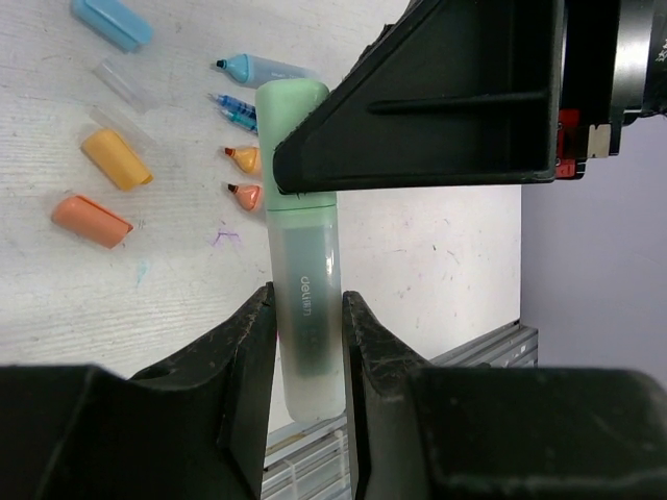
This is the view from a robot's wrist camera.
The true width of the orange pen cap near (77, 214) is 22 mm.
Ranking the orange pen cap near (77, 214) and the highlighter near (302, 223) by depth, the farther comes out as the orange pen cap.
